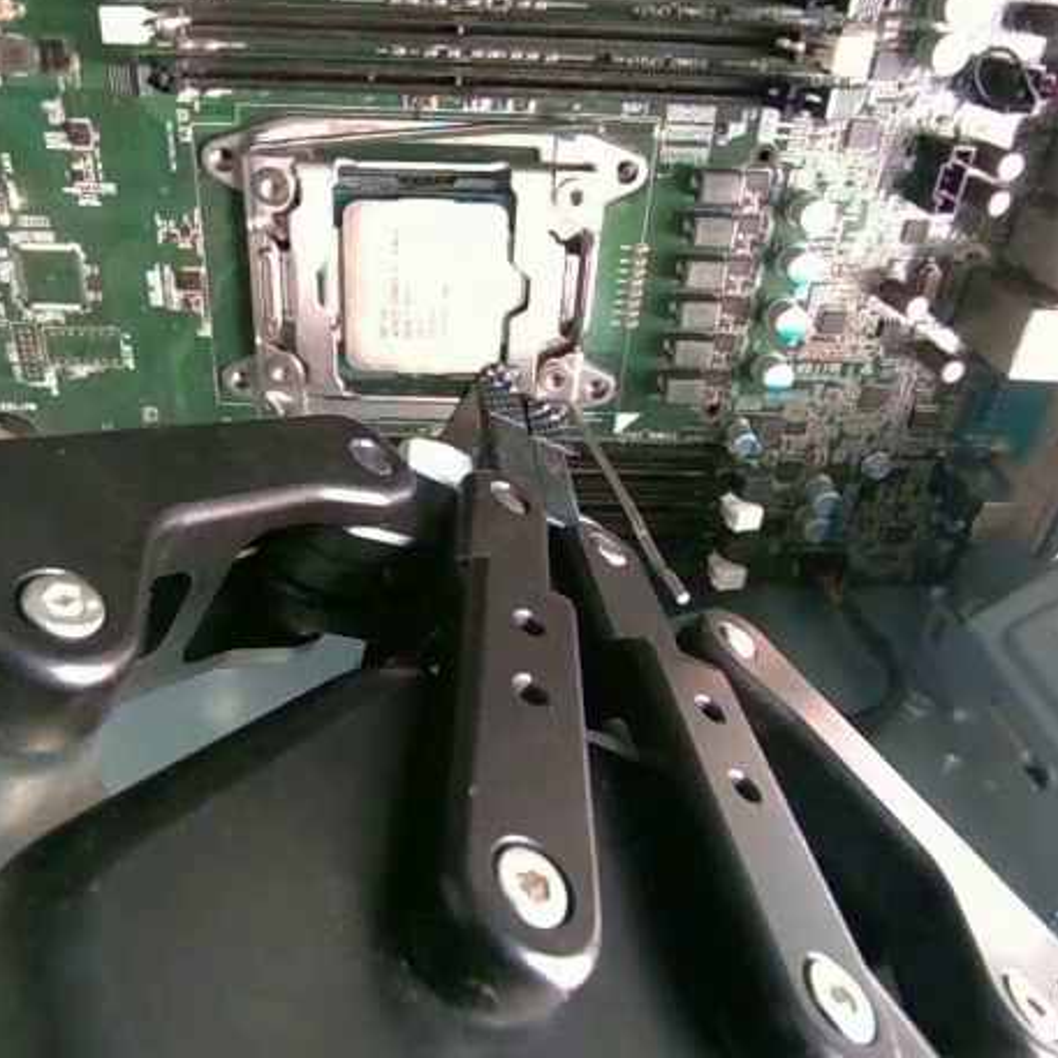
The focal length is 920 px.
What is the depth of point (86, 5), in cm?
19.6
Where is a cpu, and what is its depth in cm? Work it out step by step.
Pixel: (424, 288)
Endpoints: (339, 288), (519, 288)
Size in pixels = 519 - 339 = 180 px
Actual size: about 4.3 cm
Depth = focal length * actual size / size in pixels = 920 * 4.3 / 180 = 22.0 cm
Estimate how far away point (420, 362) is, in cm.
23.1
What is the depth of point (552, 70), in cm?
20.1
